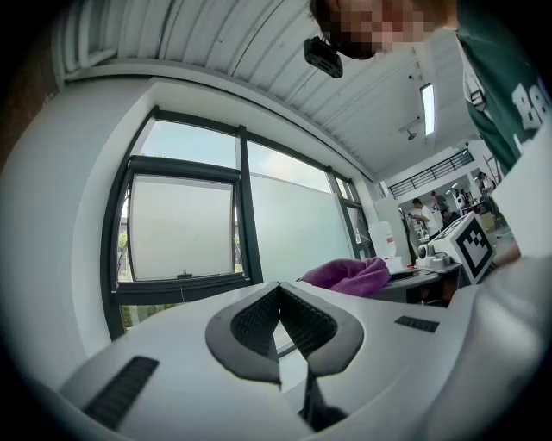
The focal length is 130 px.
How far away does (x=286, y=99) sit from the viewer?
1.221 meters

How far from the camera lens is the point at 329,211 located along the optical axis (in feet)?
6.012

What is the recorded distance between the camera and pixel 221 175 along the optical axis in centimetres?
91.8

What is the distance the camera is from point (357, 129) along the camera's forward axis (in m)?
1.709

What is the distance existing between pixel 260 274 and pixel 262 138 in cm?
150.0

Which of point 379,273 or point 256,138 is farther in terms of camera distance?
point 256,138

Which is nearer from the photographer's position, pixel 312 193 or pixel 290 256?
pixel 290 256

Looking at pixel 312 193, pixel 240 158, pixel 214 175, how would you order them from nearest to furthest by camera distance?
pixel 214 175 → pixel 240 158 → pixel 312 193

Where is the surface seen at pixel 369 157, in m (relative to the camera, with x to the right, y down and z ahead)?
(2.117, -1.435, 2.440)

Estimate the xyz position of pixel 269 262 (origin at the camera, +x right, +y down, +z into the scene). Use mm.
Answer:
(-59, 349, 1036)

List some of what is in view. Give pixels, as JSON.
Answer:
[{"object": "purple cloth", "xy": [349, 276]}]

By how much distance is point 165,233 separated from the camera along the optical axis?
75.1cm

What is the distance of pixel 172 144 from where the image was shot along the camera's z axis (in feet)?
2.794

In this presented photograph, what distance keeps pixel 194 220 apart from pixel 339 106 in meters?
2.166

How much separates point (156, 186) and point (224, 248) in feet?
2.327

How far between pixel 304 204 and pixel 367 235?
6.164ft

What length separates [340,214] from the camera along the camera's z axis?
2018 millimetres

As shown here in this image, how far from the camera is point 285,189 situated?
4.650 feet
